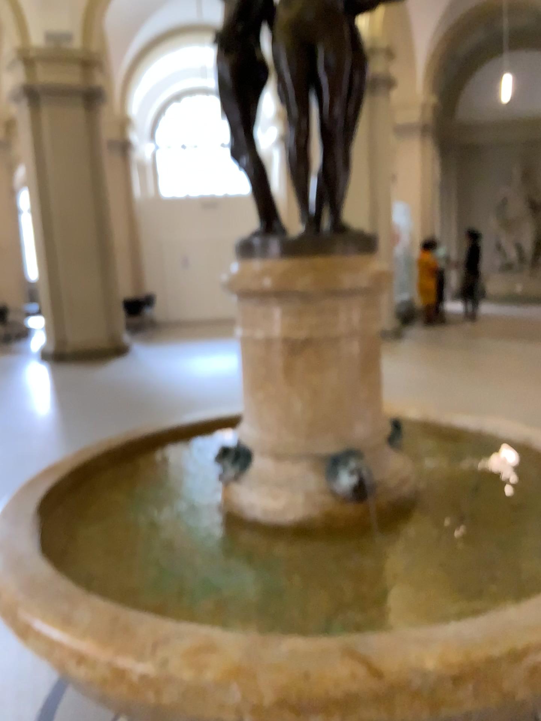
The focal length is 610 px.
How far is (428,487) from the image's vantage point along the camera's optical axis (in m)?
1.98

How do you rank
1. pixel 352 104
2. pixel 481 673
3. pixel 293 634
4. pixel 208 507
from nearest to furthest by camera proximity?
pixel 481 673, pixel 293 634, pixel 352 104, pixel 208 507

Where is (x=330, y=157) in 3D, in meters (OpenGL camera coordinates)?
(0.17, 0.59, -1.80)

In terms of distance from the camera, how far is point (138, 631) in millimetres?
1195

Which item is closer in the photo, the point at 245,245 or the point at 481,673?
the point at 481,673

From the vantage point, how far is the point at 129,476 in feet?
7.63

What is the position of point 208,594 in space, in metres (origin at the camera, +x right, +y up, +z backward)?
(-0.16, -0.61, -1.60)

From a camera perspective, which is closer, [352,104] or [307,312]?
[307,312]

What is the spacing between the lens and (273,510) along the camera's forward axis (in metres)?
1.74

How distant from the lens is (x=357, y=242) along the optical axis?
175cm

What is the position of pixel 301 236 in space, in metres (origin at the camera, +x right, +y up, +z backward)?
(0.09, 0.35, -1.78)

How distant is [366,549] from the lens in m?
1.73

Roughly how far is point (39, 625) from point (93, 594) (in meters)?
0.12

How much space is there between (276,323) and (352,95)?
2.46 feet

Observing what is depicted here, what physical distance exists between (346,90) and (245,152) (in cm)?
35

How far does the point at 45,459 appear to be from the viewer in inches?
104

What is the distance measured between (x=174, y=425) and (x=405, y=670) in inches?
72.0

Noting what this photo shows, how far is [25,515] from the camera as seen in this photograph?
177 centimetres

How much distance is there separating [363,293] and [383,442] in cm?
53

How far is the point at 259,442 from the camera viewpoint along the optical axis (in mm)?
1838

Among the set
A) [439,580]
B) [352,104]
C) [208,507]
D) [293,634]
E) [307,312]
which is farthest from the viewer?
[208,507]

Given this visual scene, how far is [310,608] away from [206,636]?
1.34ft

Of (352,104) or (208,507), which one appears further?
(208,507)
